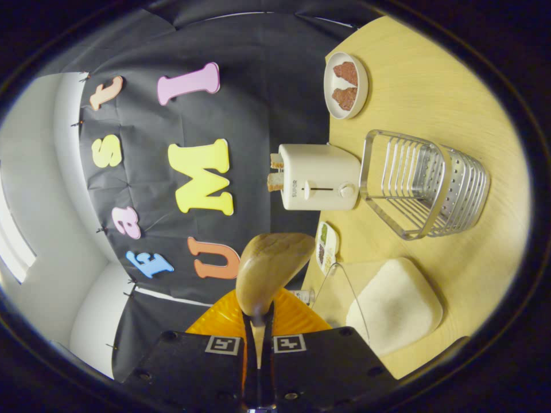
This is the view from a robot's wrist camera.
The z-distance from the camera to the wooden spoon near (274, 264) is 8.0 cm.
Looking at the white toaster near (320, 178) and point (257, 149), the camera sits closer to the white toaster near (320, 178).
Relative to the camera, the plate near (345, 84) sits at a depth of 32.8 cm.
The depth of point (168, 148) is 66.6 cm.
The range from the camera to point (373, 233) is 32.9 cm.
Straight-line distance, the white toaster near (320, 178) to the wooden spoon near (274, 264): 28.3 cm.
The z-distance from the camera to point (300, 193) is 35.7 cm.
